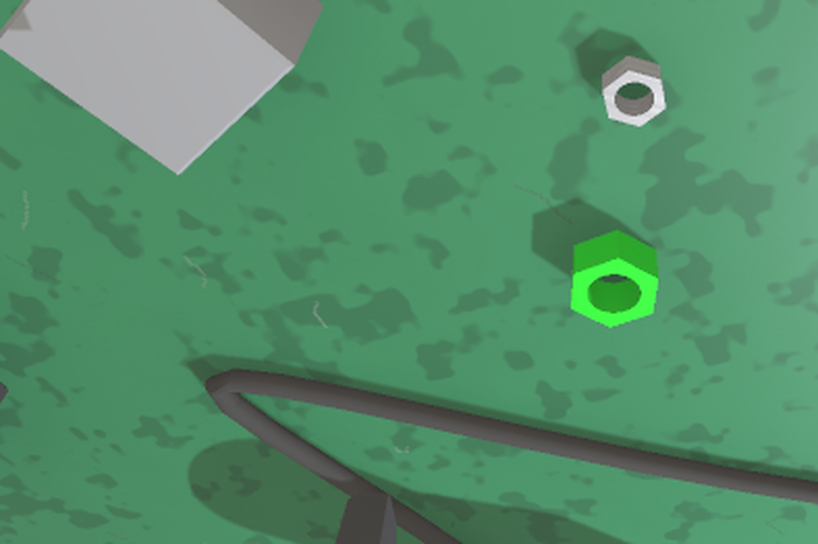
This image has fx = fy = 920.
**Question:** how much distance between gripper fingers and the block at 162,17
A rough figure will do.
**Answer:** 9cm.

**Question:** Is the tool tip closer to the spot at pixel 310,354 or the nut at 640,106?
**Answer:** The nut at 640,106.

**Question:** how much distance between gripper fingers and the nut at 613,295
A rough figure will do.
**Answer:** 7cm.

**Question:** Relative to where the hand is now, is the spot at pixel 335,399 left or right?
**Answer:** Left.

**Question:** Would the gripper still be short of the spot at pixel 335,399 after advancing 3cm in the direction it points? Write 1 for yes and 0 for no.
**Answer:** 1

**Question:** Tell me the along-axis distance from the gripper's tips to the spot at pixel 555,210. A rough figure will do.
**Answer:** 7cm.

